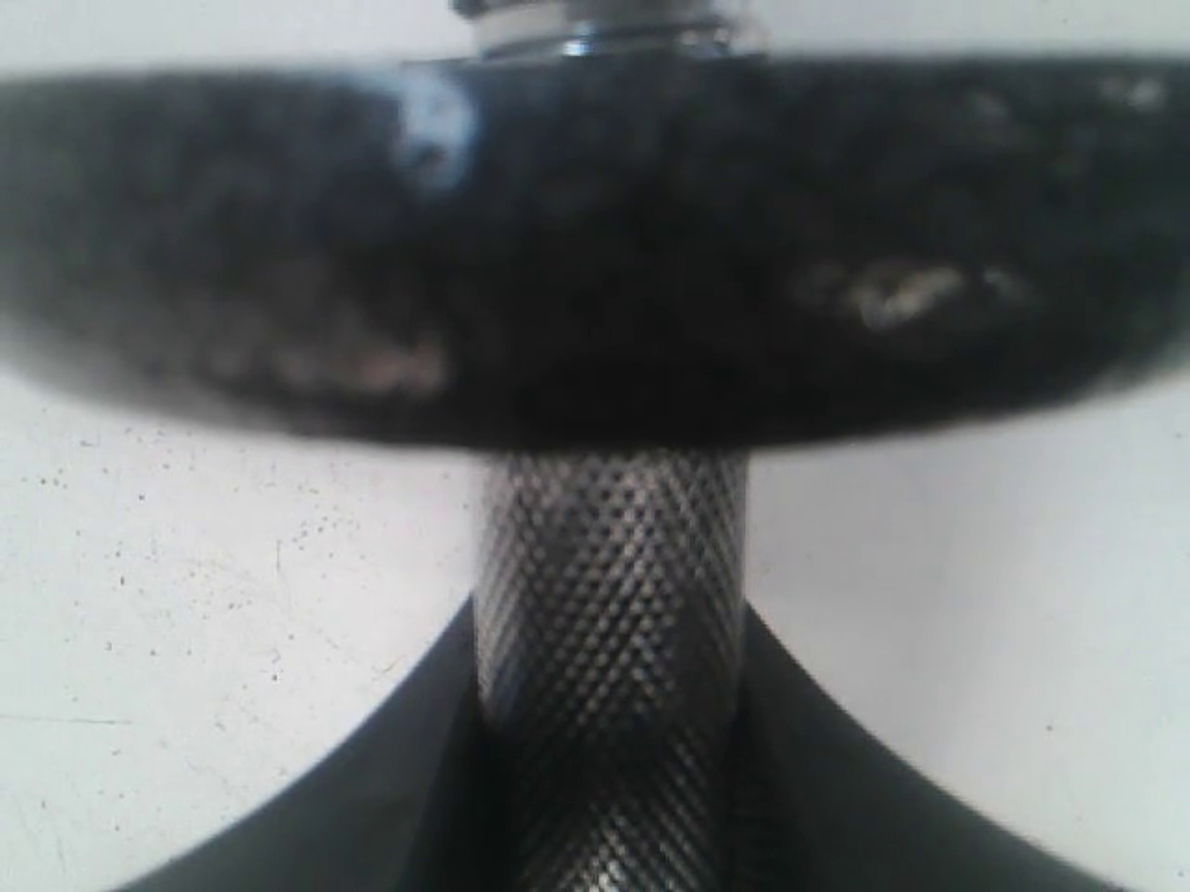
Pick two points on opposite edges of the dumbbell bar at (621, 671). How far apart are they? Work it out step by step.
True span ≈ 2.5 cm
Endpoints: (476, 671), (739, 671)
Span in pixels = 739 - 476 = 263 px
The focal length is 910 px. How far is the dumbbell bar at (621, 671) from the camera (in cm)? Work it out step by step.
Depth = focal length × true span / span in pixels = 910 × 2.5 / 263 = 8.7 cm
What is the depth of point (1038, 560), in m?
0.150
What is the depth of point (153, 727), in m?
0.160
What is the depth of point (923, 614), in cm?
15.2
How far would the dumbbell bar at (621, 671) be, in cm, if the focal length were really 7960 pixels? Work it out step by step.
Depth = focal length × true span / span in pixels = 7960 × 2.5 / 263 = 75.7 cm
